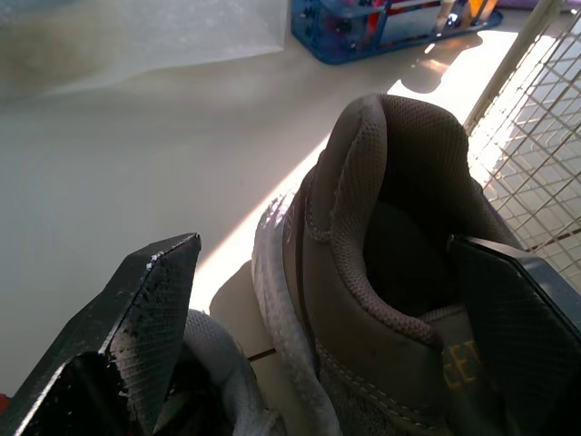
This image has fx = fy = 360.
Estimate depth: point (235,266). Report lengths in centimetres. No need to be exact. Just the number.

18

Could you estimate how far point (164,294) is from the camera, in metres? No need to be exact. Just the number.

0.07

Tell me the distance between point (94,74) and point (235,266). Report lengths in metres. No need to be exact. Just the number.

0.18

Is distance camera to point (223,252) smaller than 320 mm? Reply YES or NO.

YES.

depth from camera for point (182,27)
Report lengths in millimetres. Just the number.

255

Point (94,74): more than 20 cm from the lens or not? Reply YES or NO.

YES.

